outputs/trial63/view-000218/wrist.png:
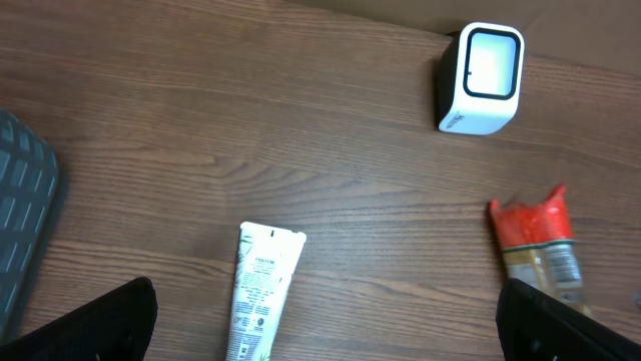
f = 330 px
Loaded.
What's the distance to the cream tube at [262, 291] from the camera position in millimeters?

346

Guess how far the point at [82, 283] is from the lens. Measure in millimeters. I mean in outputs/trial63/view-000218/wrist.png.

349

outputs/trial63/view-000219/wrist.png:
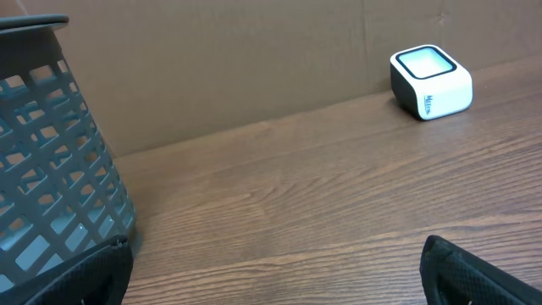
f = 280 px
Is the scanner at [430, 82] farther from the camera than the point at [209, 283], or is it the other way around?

scanner at [430, 82]

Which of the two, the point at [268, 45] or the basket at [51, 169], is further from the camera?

point at [268, 45]

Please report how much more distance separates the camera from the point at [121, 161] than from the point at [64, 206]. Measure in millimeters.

400

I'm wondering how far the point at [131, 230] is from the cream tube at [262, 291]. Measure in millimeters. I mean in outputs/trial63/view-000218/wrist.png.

168

